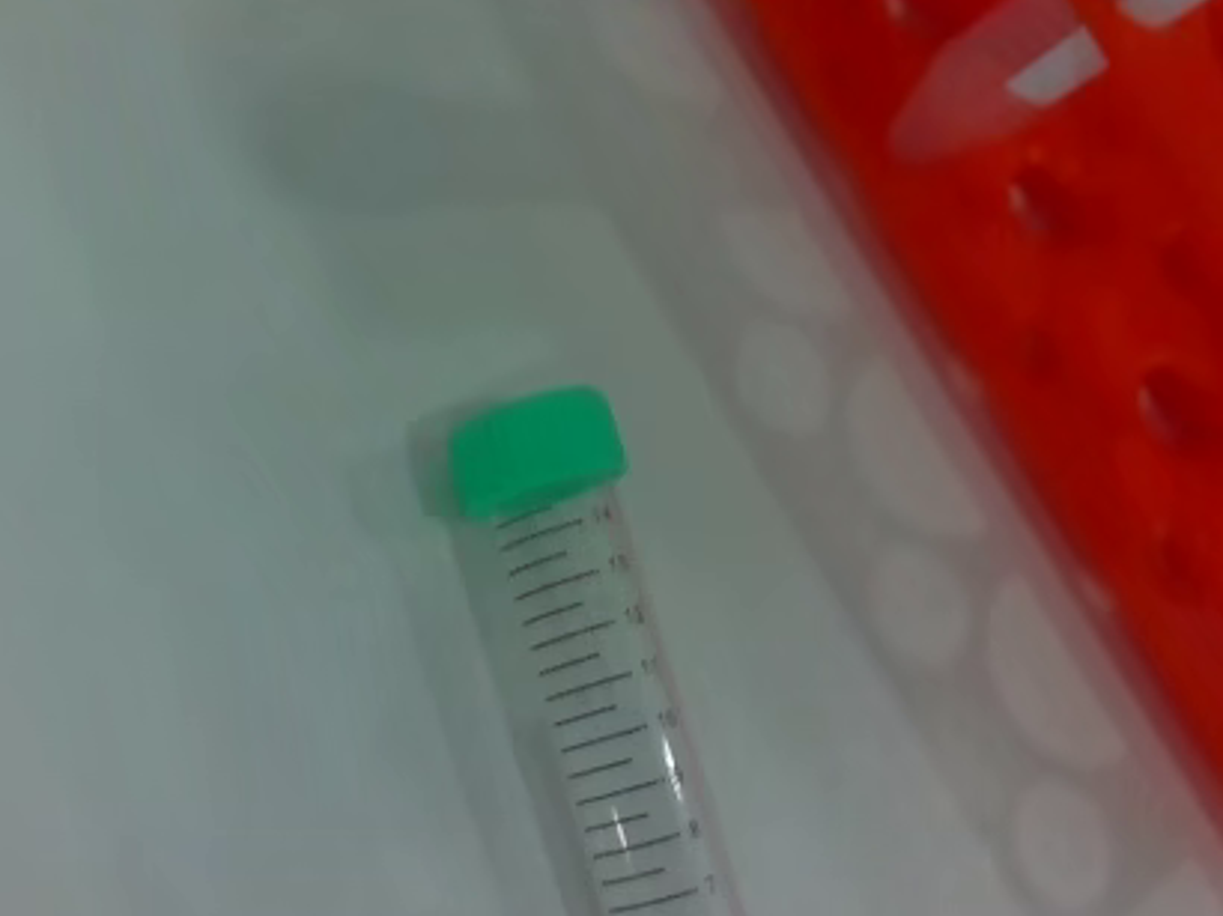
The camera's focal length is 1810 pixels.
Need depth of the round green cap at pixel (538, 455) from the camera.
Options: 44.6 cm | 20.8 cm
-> 20.8 cm
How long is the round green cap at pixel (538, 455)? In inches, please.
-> 0.8 in
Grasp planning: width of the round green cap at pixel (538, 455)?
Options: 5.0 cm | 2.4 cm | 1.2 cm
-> 1.2 cm
